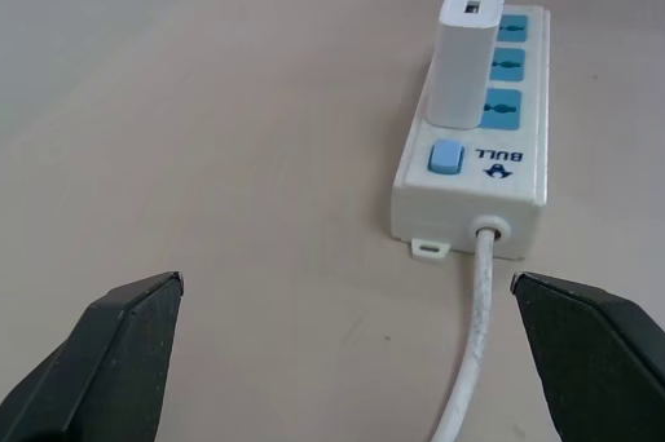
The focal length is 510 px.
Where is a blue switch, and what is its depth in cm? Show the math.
Pixel: (448, 151)
Opposite edges: (431, 154), (462, 160)
Size in the image = sqrt((462 - 431)**2 + (160 - 154)**2) = 32 px
Physical size ~ 1.2 cm
Depth = focal length * physical size / size in the image = 510 * 1.2 / 32 = 19.1 cm
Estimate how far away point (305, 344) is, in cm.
19.2
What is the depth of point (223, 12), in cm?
38.3
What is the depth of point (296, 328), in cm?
19.7
